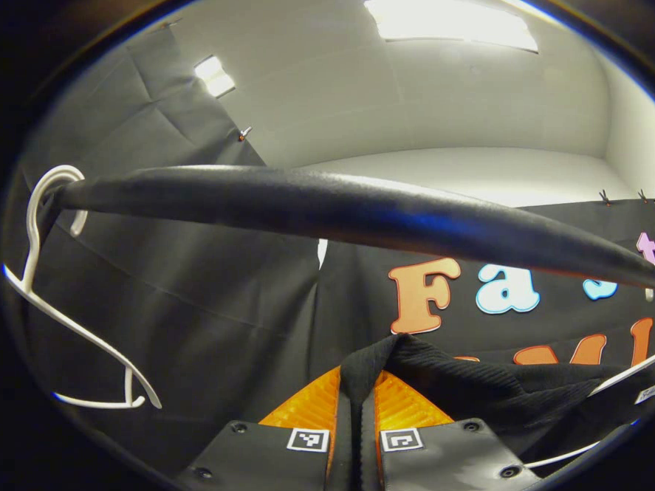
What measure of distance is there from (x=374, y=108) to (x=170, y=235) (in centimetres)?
139.2

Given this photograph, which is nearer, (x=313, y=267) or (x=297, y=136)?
(x=313, y=267)

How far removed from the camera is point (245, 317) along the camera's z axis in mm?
649

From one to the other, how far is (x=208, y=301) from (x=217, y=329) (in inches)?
3.51

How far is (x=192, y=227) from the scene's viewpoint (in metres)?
0.53

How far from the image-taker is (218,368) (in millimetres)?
508

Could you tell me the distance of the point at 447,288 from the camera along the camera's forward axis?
2.340 ft

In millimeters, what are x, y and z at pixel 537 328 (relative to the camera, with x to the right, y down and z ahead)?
(635, 284, 462)

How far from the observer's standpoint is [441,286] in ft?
2.41

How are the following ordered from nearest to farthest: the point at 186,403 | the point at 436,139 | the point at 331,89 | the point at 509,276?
the point at 186,403, the point at 509,276, the point at 331,89, the point at 436,139

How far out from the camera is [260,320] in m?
0.70

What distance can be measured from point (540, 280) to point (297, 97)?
5.246ft

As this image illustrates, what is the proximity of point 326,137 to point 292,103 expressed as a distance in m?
0.39

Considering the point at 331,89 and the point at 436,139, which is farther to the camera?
the point at 436,139

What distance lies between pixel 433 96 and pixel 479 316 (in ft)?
4.69

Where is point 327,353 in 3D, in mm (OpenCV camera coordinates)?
(-10, 459, 806)

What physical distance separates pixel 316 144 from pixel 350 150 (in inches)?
10.00

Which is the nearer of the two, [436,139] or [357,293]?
[357,293]

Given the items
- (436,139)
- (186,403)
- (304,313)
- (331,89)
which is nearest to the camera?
(186,403)

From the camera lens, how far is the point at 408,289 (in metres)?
0.80

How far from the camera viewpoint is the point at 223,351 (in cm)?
54.1

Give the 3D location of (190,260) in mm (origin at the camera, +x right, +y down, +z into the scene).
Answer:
(-341, 36, 512)

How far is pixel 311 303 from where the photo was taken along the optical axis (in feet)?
3.10
